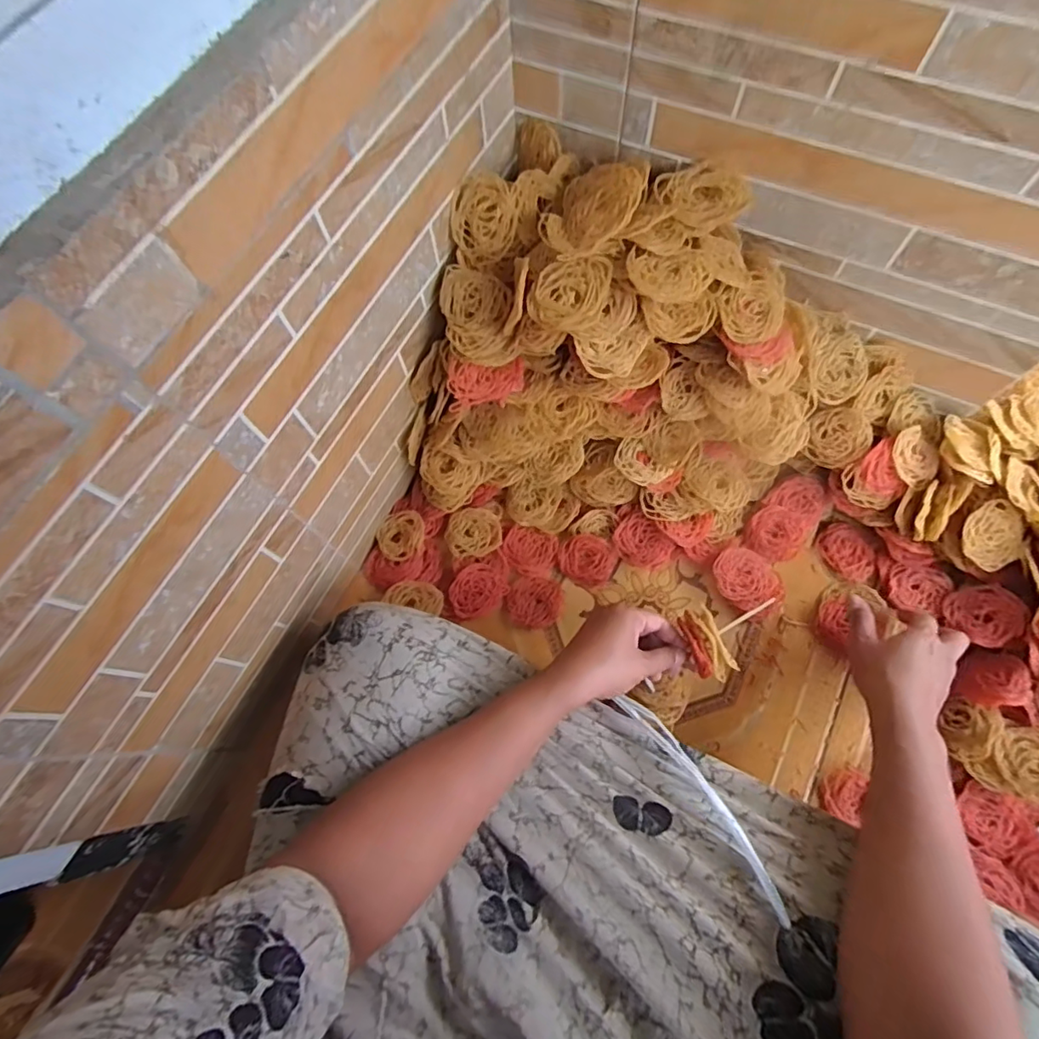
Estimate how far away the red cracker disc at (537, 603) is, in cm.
58.9
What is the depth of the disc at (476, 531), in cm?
60.0
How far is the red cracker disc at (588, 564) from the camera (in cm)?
59.7
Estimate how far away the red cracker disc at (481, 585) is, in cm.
58.6
